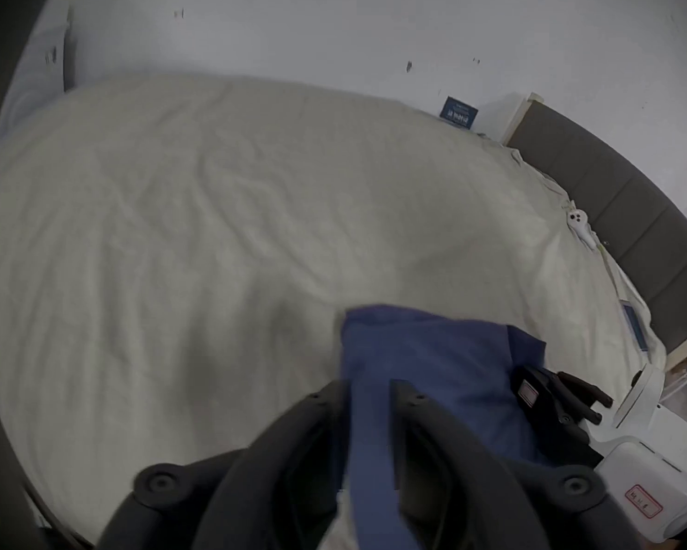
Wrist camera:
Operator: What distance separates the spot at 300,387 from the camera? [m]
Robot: roughly 0.178 metres
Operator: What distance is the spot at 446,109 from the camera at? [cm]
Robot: roughly 95.8 centimetres
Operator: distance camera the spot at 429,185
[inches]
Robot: roughly 16.7 inches
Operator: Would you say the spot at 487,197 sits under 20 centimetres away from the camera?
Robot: nope
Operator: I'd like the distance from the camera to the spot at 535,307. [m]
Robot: roughly 0.301 metres
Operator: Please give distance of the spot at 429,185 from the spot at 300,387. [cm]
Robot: roughly 38.6 centimetres
